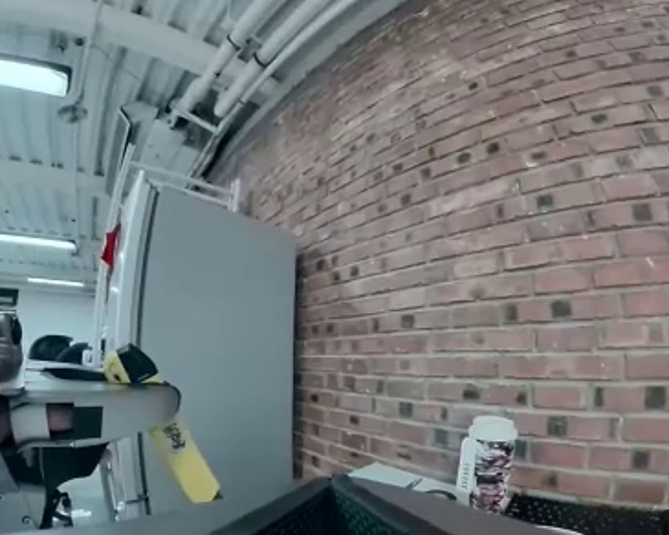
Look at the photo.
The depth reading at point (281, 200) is one thousand two hundred seventy-eight millimetres.
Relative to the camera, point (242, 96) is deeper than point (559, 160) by nine hundred fifty-five millimetres.
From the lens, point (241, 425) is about six hundred seventy-six millimetres away.
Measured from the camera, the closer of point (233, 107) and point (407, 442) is point (407, 442).
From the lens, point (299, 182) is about one thousand one hundred ninety-eight millimetres away.
